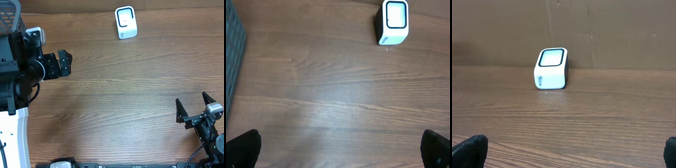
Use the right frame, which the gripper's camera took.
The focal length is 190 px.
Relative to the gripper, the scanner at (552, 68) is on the left.
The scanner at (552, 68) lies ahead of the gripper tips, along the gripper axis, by 41.6 centimeters.
